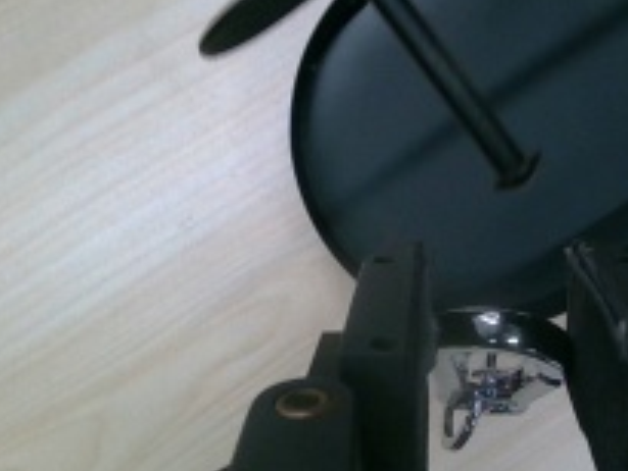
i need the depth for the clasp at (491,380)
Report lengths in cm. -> roughly 11.8 centimeters
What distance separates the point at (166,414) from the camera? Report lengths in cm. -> roughly 30.1 centimeters
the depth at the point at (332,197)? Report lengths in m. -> roughly 0.280 meters
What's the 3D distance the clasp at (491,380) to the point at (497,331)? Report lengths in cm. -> roughly 1.2 centimeters
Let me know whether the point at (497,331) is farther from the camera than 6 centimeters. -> yes
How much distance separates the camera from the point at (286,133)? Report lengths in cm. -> roughly 27.9 centimeters
